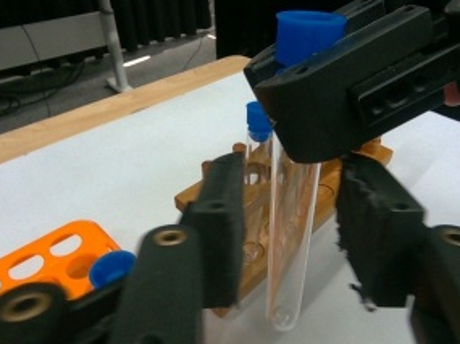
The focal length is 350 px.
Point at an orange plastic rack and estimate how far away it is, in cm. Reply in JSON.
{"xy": [57, 259], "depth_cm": 20.2}
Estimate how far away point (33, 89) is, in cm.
179.3
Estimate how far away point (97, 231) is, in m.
0.220
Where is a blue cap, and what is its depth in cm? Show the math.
Position in the image: (310, 29)
Opposite edges: (276, 38), (341, 38)
Size in the image = 341 - 276 = 65 px
Actual size: about 1.6 cm
Depth = focal length * actual size / size in the image = 350 * 1.6 / 65 = 8.6 cm
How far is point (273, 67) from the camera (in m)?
0.093
